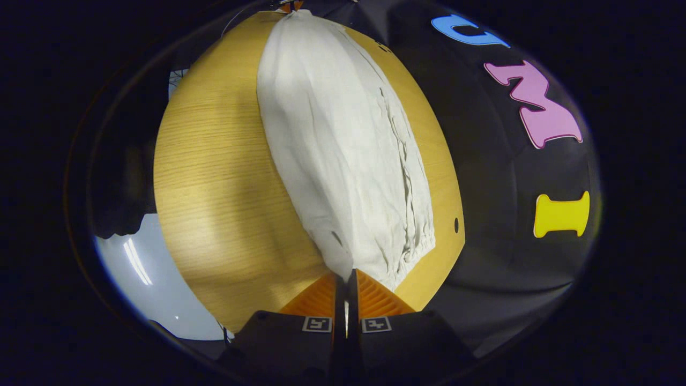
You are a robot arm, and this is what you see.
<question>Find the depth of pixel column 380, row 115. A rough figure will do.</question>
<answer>24 centimeters</answer>
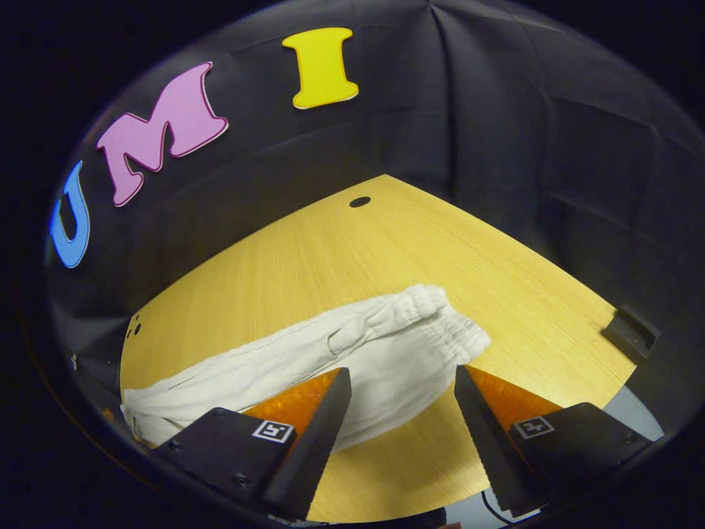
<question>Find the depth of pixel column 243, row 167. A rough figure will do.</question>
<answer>43 centimeters</answer>
